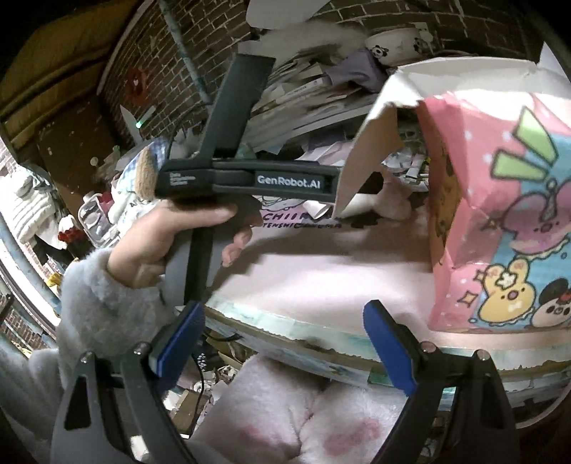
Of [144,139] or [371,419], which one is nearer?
[371,419]

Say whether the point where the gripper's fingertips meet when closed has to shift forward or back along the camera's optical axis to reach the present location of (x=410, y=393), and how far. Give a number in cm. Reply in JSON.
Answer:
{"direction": "back", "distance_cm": 7.5}

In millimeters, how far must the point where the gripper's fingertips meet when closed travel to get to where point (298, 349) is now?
51

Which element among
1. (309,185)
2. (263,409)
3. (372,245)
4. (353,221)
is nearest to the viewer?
(309,185)

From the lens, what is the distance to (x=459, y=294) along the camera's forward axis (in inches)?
2.94

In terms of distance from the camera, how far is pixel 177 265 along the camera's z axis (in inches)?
6.49

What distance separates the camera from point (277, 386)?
281 mm

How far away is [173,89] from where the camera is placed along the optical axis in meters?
0.77

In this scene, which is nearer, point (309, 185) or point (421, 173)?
point (309, 185)

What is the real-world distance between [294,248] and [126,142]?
5.715 ft

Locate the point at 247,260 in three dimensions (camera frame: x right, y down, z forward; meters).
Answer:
(-0.042, 0.020, 0.238)

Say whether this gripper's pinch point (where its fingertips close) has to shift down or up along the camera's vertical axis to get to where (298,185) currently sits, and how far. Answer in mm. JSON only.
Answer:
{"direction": "up", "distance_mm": 69}

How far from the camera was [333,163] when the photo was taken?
32.2cm

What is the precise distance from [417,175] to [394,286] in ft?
0.53

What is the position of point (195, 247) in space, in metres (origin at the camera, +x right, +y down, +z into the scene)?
(-0.072, 0.004, 0.166)

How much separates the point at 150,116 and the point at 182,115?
0.28 meters

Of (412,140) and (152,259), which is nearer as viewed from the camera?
(152,259)

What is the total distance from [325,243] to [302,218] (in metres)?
0.06

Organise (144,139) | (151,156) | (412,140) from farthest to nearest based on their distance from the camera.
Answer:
(144,139) > (151,156) > (412,140)

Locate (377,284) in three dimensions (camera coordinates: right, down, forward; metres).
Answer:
(0.069, 0.032, 0.153)

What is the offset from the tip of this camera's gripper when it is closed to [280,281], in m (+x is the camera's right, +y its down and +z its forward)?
(-0.005, -0.001, 0.065)

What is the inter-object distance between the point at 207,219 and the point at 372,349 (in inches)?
5.37

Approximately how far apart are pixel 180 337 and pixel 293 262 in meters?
0.14

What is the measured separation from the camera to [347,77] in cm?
29.8

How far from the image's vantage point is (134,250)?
14.3cm

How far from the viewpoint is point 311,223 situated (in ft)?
0.80

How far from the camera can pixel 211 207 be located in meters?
0.14
